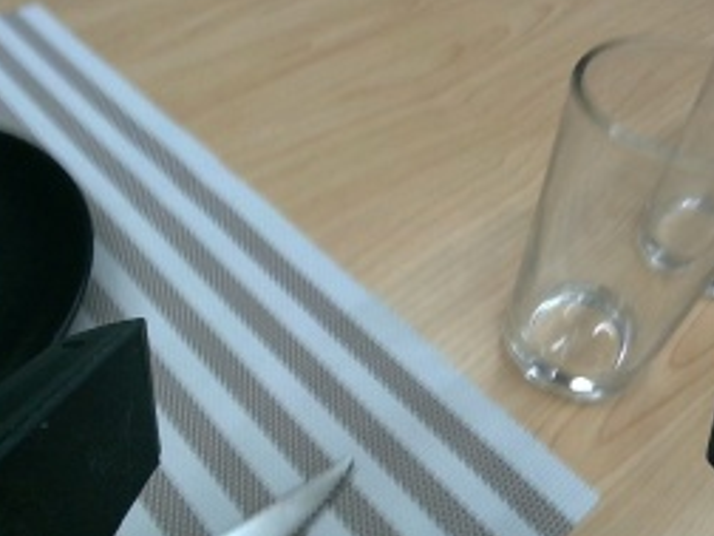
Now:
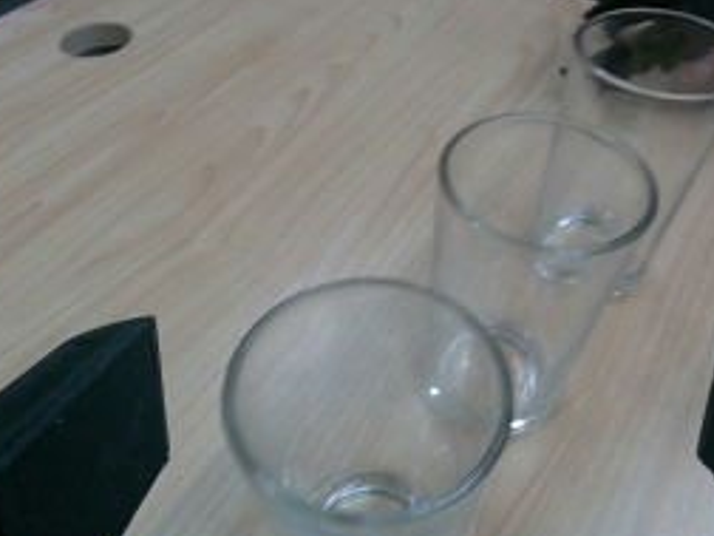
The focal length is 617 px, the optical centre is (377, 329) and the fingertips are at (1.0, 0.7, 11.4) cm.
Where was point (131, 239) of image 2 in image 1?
[386, 83]
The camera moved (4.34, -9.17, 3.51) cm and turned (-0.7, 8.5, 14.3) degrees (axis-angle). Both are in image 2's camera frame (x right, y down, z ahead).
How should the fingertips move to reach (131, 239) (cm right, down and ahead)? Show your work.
In image 1: (386, 83)
Lens distortion: small
Without the rotation = (386, 83) rotated by (0.7, -8.5, -14.3) degrees = (231, 87)
Parallax in y = 87 - 239 = -152 px
Pixels from centre = 87 - 329 = -242 px
Depth = (focal length × move down - pixels from centre × move ahead) / parallax = (617 × (-9.17) - (-242) × 3.51) / (-152) = (-5657.89 - (-849.42)) / (-152) = -4808.47 / (-152) = 31.6 cm
Right of the camera = (x - centre x) × depth / focal length = (131 - 377) × 31.6 / 617 = -12.6 cm
Down from the camera = (y - centre y) × depth / focal length = (239 - 329) × 31.6 / 617 = -4.6 cm
Offset = (right, down, depth) - fingertips = (-12.6, -4.6, 31.6) - (1.0, 0.7, 11.4) = (-13.6, -5.3, 20.2) cm
If I closed now, would that point be between the fingertips? no
